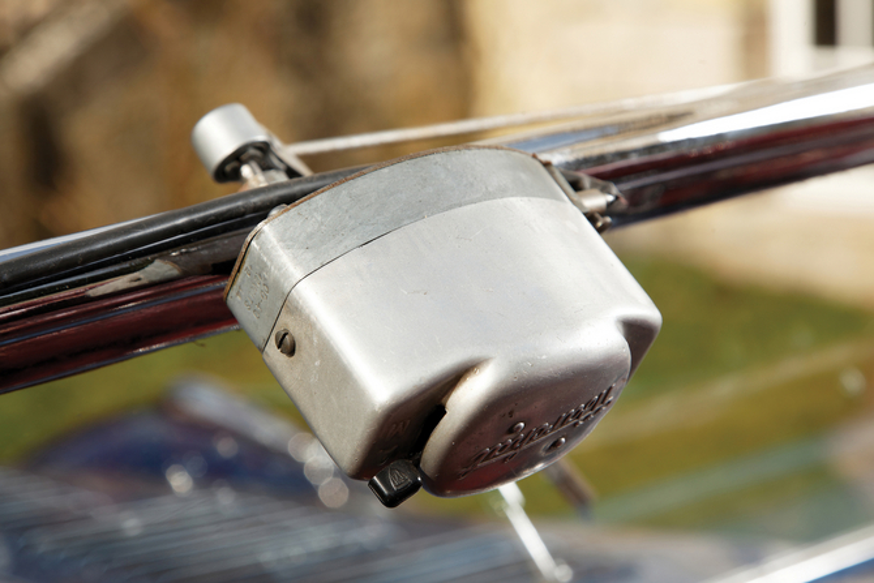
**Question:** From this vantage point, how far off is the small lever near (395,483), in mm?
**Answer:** Roughly 251 mm from the viewpoint.

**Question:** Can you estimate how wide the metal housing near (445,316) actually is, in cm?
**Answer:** That'd be about 9.2 cm.

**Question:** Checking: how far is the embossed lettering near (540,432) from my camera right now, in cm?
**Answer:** 26.5 cm from the camera.

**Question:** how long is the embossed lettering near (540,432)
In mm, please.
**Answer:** 40 mm end to end.

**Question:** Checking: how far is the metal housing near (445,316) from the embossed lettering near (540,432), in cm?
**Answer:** About 4.0 cm, straight-line.

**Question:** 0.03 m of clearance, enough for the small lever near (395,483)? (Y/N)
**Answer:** Y

